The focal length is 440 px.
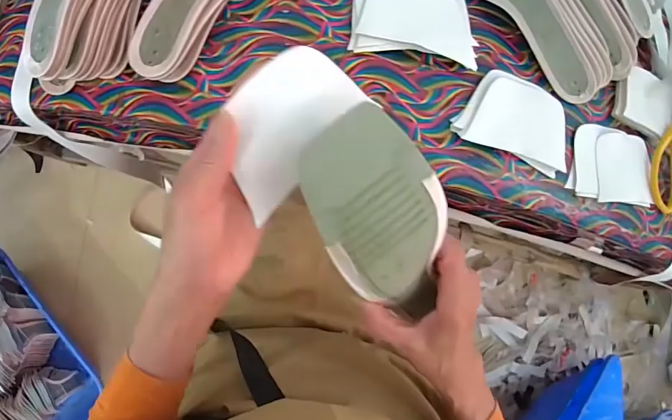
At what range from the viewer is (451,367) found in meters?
0.323

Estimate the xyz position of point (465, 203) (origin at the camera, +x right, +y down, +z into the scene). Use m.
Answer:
(0.143, -0.009, 0.471)

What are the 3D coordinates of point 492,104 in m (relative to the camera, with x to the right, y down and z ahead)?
(0.156, -0.104, 0.404)

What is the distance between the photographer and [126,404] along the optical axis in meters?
0.301

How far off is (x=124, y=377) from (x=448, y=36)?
1.407ft

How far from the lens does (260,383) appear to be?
14.76 inches

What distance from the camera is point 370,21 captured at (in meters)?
0.399

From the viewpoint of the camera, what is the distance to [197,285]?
27.9 cm

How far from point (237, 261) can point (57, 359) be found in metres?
1.007

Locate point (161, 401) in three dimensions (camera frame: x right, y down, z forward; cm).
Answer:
(-13.7, 15.4, 31.1)

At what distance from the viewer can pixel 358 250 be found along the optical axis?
0.271m

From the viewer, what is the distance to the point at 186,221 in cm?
26.5

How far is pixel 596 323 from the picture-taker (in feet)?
3.767

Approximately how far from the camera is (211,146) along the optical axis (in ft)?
0.867
